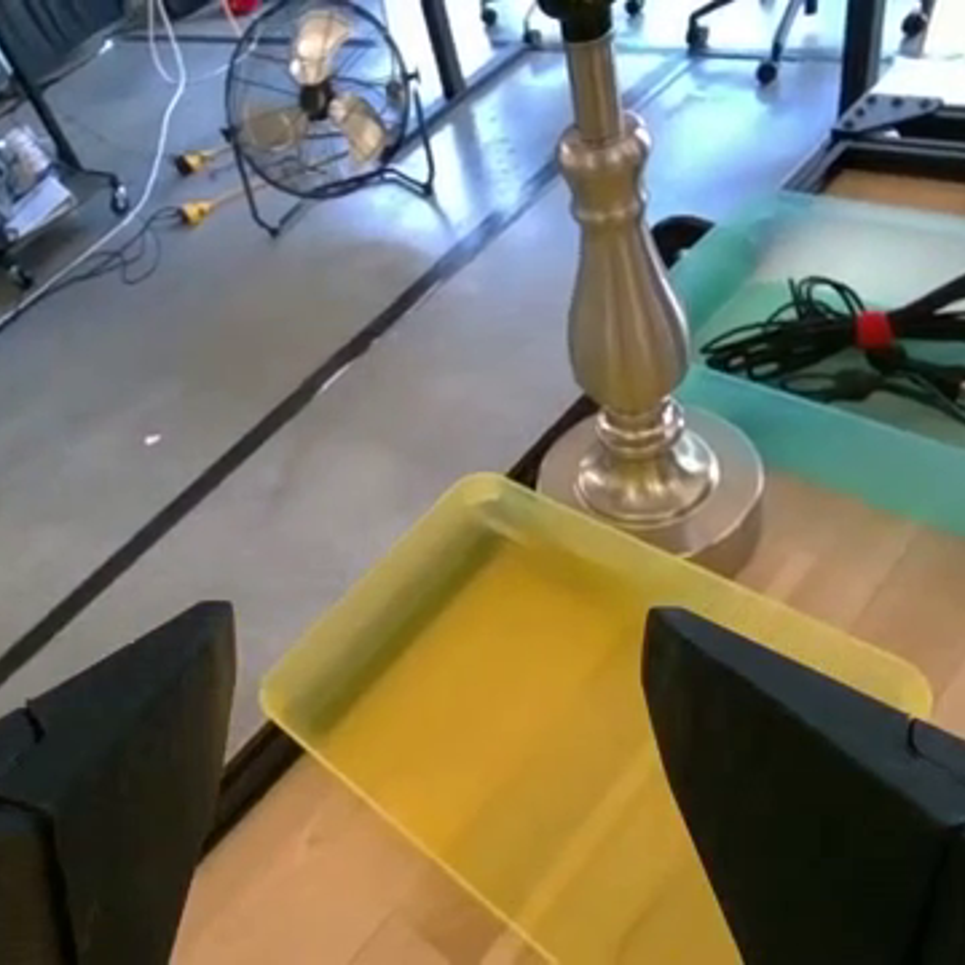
Exercise: find the lateral displacement from the fingertips to the teal tray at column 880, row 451. Roughly is fine. Answer in a sentence.
The TCP must translate sideways to align with the teal tray, by 0.27 metres right.
I need the approach-axis distance from the fingertips to the teal tray. Roughly is fine. Answer in a sentence.
The approach depth from the fingertips to the teal tray is about 0.34 metres.
